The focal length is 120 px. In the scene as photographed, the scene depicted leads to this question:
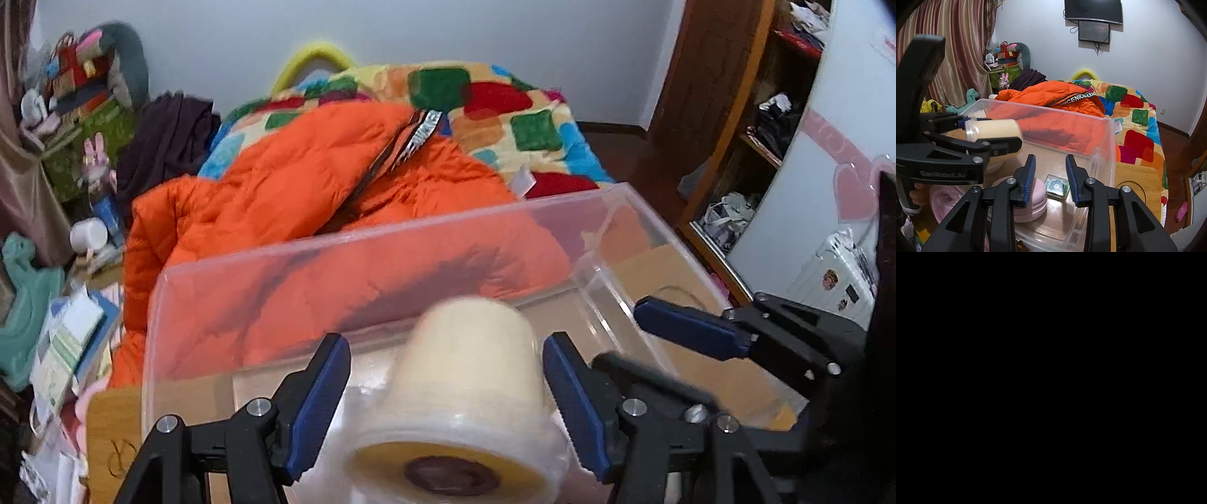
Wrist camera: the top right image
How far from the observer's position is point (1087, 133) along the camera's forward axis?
171 mm

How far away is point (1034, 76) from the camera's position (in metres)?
0.995

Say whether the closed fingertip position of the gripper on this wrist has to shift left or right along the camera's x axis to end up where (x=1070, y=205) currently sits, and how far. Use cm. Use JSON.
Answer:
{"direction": "right", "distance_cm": 2.8}

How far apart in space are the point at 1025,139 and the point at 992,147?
5.14 inches

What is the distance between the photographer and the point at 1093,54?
1267mm

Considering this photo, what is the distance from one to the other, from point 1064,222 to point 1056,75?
5.885 ft

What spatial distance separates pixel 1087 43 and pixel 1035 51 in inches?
30.81

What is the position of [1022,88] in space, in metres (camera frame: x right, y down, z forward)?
(-0.208, -0.321, 0.898)

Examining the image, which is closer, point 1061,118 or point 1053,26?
point 1061,118

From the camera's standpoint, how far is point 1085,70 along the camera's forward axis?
1.432 m

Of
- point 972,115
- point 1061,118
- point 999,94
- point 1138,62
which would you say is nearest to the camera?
point 1061,118

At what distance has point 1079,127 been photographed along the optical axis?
0.562 feet

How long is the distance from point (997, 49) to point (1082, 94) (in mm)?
1753

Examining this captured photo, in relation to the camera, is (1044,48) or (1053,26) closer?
(1053,26)

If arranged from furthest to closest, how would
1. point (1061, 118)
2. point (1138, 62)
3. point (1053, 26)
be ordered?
point (1053, 26) → point (1138, 62) → point (1061, 118)

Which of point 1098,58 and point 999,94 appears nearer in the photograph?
point 999,94

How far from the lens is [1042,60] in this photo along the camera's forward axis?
1.590m

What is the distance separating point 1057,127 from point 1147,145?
17.81 inches

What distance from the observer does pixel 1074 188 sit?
73 mm

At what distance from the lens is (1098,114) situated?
0.337 metres

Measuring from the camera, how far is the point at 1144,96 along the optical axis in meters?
1.248

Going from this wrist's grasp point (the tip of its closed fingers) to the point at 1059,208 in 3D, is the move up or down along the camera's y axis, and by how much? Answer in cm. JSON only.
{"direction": "down", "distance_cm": 6.8}

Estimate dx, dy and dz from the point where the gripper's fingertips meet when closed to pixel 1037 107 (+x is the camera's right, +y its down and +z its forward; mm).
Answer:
(-18, -69, 50)

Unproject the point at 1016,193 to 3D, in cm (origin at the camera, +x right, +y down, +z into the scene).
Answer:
(-2.0, 4.0, 6.5)

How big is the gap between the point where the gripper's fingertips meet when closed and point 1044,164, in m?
0.062

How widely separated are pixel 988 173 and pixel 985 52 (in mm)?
2144

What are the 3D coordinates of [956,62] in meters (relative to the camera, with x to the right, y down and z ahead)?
(-1.337, -0.965, 1.139)
